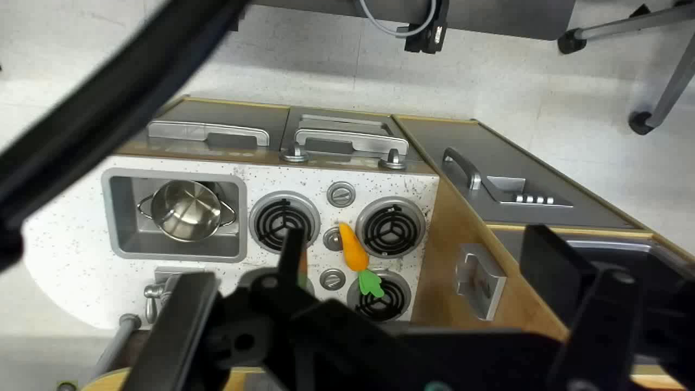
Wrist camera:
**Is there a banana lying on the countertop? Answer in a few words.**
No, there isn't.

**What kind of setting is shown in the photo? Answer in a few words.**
A toy kitchen

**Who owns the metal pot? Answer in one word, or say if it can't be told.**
Unknown

**Work out how far the carrot @ (354, 252) is from the camera's viewpoint. Answer in cm.**
Around 75.2 cm

